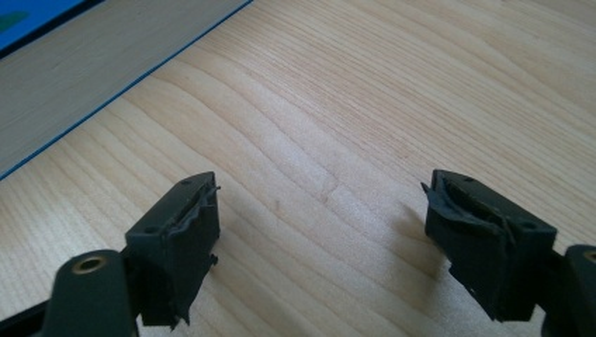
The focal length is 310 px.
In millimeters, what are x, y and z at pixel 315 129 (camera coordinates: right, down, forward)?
(7, -16, 125)

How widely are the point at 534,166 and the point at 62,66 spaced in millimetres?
181

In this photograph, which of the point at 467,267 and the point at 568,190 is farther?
the point at 568,190

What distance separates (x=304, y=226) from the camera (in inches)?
4.15

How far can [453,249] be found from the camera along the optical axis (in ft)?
0.253

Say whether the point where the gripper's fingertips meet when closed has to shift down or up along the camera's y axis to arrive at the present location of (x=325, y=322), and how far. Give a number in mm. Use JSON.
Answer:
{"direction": "down", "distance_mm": 39}

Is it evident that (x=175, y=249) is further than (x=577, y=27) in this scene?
No

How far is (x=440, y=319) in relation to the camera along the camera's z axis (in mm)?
91

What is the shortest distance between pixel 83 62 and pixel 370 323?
0.137 metres

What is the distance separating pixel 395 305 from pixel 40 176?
135 mm

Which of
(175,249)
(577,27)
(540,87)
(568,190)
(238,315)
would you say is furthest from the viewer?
(577,27)

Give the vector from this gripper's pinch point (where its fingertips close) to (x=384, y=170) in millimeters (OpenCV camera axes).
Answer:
(24, -6, 4)

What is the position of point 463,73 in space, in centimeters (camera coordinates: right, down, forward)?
(7.7, -4.4, 14.2)

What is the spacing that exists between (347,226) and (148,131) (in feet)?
0.289

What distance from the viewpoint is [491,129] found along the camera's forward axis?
0.126 meters

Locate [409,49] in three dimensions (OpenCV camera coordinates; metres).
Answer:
(0.055, -0.058, 0.149)

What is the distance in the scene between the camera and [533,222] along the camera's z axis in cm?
6.1

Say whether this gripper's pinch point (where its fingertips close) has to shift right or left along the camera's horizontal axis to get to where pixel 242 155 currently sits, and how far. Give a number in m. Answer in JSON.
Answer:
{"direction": "left", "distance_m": 0.030}

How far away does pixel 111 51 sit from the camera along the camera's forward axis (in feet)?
0.399

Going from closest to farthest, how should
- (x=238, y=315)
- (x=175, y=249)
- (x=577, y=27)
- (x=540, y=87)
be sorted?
(x=175, y=249)
(x=238, y=315)
(x=540, y=87)
(x=577, y=27)

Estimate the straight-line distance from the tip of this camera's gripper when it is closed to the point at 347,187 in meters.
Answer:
0.010

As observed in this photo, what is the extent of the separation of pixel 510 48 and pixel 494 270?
135 mm

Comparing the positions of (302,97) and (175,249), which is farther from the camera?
(302,97)

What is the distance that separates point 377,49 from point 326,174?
0.246 ft

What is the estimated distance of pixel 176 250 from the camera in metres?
0.062

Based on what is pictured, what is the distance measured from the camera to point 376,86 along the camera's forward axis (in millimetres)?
137

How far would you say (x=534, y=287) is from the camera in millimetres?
61
